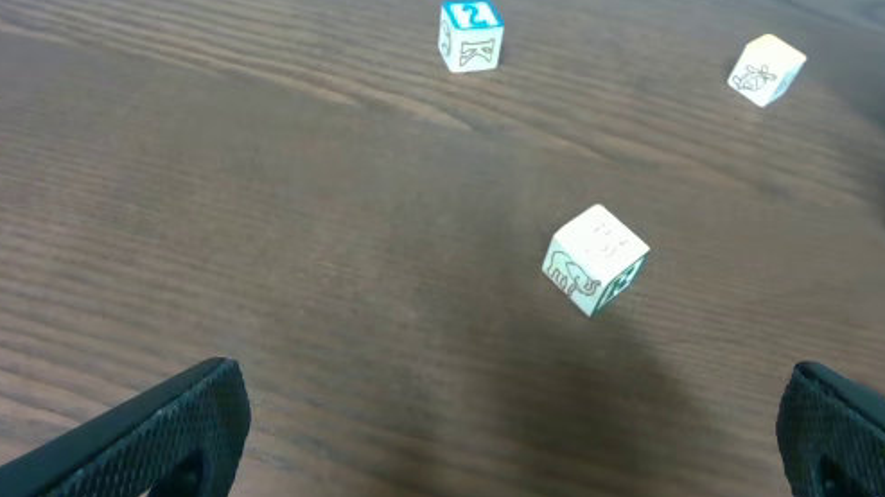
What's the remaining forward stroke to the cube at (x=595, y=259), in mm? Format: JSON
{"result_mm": 127}
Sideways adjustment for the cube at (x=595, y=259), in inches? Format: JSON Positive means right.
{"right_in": 1.4}
